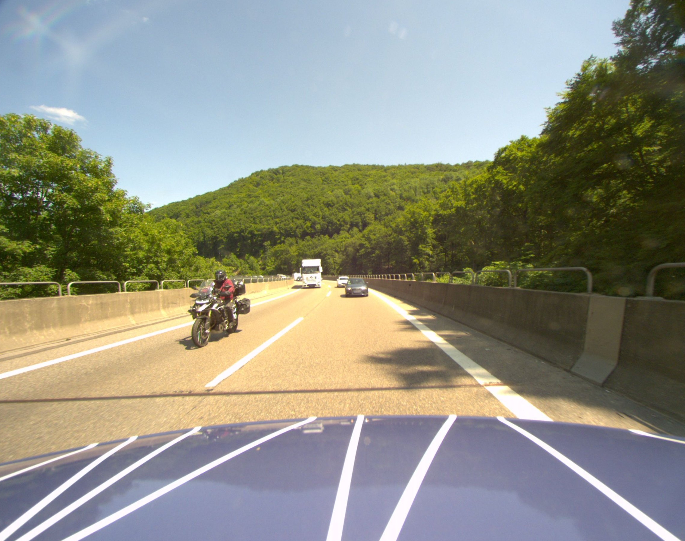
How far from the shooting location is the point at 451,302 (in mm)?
8871

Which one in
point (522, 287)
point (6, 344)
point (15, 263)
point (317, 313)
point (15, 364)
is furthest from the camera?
point (522, 287)

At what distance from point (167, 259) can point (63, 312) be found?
1471cm

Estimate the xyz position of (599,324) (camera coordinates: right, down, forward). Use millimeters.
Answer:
(3460, 728, 3379)

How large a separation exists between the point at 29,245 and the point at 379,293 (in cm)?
1841

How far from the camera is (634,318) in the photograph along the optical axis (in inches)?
116

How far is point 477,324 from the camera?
22.0 ft

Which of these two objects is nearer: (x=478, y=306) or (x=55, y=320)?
(x=478, y=306)

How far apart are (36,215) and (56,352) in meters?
10.0

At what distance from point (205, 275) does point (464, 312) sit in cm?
2620

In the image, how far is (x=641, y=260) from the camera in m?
15.6

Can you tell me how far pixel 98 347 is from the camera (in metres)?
7.57

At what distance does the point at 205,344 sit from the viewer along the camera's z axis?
6986 mm

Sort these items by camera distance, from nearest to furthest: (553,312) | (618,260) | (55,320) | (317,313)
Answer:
(553,312), (55,320), (317,313), (618,260)

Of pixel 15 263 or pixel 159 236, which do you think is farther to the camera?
pixel 159 236

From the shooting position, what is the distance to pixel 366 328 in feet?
27.5

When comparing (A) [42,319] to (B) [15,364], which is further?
(A) [42,319]

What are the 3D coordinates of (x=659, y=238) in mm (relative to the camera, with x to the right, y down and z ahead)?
(16500, -1655, 12972)

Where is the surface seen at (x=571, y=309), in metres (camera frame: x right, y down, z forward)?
(3.49, 0.59, 3.85)

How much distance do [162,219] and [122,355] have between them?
67.5 ft

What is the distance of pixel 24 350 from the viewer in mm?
6911

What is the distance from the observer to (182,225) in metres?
24.2

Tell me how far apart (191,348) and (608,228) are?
23.9m
